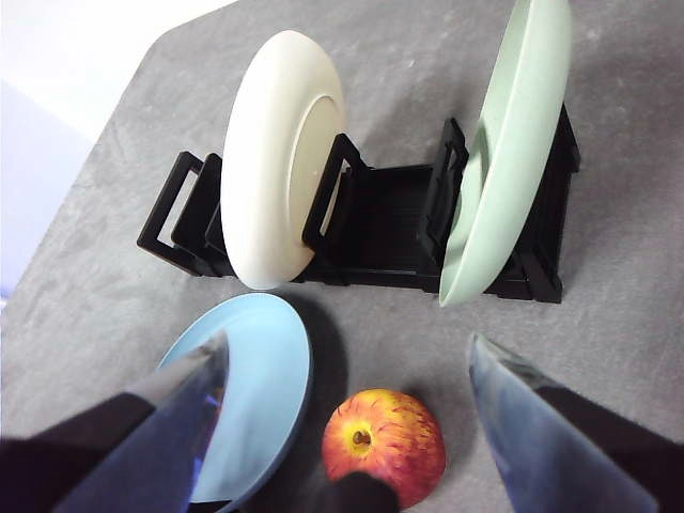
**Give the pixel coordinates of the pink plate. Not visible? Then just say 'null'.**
null

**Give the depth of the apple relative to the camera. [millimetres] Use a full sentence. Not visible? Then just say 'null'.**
The distance from the camera to the apple is 278 millimetres.

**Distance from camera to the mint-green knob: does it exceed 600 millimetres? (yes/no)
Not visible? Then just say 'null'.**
null

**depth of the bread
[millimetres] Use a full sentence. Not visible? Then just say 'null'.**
null

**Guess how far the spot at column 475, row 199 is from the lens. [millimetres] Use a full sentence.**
The distance from the camera to the spot at column 475, row 199 is 381 millimetres.

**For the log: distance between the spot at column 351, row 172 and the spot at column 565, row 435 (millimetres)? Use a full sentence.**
The spot at column 565, row 435 lies at a distance from the spot at column 351, row 172 of about 382 millimetres.

